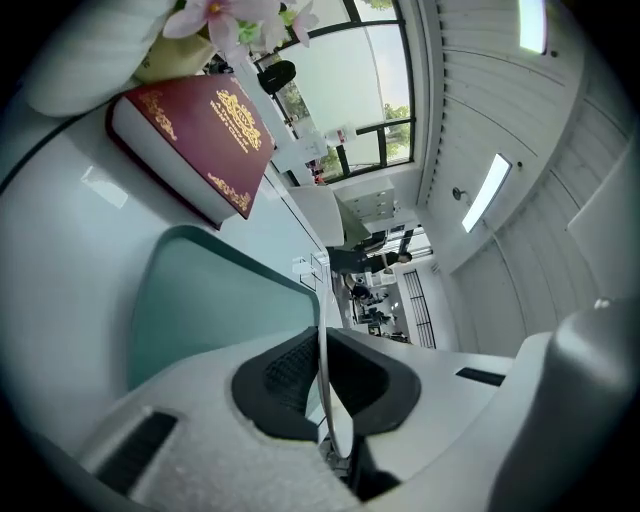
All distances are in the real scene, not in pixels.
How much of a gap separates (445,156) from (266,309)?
3467 mm

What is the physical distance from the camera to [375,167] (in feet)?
9.61

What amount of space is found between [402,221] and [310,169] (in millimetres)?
3123

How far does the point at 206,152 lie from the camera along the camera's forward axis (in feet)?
0.33

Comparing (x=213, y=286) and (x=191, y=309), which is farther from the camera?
(x=213, y=286)

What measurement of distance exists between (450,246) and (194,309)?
383.7 centimetres

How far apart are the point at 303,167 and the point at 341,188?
0.91 meters

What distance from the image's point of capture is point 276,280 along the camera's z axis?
0.24 m

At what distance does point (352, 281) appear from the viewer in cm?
444.4

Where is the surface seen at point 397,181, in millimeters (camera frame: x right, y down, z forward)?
(1707, -1585, 2949)

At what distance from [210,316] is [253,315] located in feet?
0.21

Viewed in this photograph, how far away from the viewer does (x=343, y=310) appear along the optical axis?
3374 mm

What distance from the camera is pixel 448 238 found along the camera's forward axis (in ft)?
8.77

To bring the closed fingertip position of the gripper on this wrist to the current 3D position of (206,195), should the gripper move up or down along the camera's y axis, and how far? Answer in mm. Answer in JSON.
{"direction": "up", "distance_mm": 106}

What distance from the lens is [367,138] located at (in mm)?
2409

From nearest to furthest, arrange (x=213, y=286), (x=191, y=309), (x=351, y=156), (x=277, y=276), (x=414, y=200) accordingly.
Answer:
(x=191, y=309) → (x=213, y=286) → (x=277, y=276) → (x=351, y=156) → (x=414, y=200)

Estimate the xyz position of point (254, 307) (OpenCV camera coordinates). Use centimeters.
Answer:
(-8.6, 7.1, 18.2)

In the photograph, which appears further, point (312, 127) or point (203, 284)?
point (312, 127)

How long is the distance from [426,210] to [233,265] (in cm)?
447.4

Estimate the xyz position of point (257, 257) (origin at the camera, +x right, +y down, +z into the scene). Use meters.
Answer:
(-0.093, 0.007, 0.215)

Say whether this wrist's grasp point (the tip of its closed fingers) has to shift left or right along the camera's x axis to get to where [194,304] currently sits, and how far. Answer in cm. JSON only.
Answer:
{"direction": "left", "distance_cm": 11.9}

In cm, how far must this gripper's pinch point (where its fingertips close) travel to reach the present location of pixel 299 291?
21.3

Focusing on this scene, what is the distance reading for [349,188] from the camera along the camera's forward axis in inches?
115.77

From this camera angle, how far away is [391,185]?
262.2 centimetres

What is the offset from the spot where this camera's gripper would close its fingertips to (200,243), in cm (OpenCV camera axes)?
(-12.6, -6.3, 1.7)

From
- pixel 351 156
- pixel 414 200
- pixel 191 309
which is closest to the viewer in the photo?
pixel 191 309

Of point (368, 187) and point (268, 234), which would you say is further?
point (368, 187)
